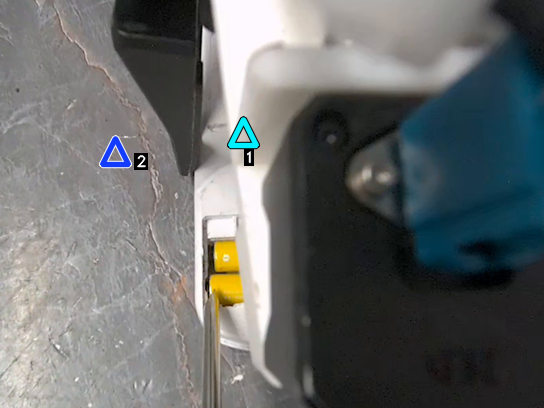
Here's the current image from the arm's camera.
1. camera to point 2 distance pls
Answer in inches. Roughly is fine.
7 inches
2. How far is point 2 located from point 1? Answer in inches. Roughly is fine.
5 inches
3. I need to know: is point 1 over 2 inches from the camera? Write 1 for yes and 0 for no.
1
